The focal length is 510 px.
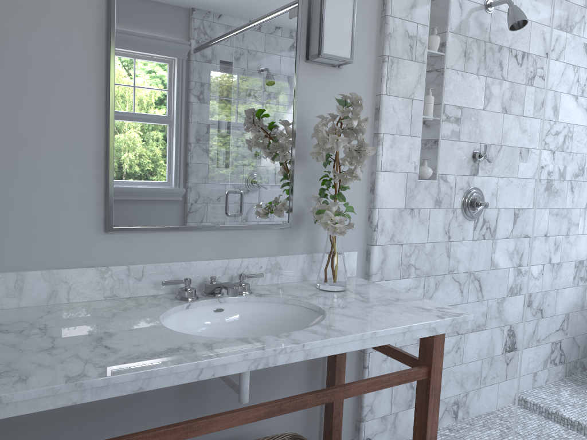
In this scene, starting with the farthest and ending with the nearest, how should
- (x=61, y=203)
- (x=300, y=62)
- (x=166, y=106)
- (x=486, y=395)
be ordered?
(x=486, y=395), (x=300, y=62), (x=166, y=106), (x=61, y=203)

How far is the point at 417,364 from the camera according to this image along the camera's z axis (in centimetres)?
173

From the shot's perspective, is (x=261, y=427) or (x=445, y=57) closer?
(x=261, y=427)

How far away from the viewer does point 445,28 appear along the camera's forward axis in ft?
17.9

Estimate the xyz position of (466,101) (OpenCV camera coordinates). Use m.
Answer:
(1.74, -1.20, 5.11)

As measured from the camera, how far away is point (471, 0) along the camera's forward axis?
5.42 metres

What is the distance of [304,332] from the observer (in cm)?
142

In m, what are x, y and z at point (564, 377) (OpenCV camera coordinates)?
(2.31, 1.34, 4.33)

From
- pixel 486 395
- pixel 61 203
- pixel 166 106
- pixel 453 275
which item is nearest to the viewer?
pixel 61 203

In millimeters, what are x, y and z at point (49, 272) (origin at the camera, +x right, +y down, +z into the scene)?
(-746, 161, 1556)

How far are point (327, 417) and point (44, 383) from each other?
4.58 feet

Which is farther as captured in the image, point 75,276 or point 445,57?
point 445,57

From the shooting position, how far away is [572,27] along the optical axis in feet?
17.0

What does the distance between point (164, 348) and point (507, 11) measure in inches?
212

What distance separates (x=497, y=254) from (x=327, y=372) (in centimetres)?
290

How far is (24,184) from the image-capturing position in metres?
1.51

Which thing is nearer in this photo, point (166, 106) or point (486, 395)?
point (166, 106)

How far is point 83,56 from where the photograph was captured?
1558mm

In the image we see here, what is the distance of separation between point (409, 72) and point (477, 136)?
1066mm

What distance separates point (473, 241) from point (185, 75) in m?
3.55

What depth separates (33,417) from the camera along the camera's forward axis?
1.60 m

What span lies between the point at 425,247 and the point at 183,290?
3.38 metres

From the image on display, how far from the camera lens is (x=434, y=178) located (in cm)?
493
